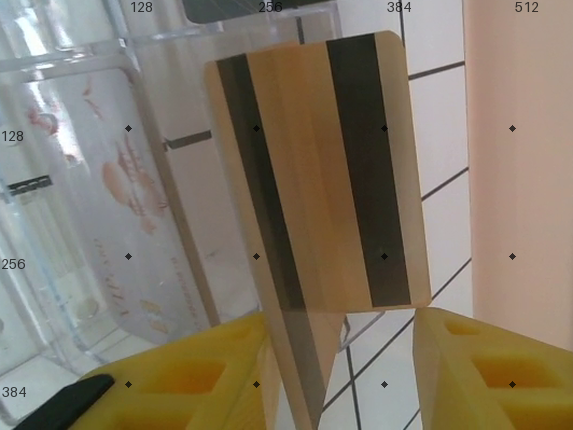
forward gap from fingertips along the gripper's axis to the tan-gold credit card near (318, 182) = 2.8 centimeters.
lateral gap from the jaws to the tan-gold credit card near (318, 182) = Left 0.7 centimeters.
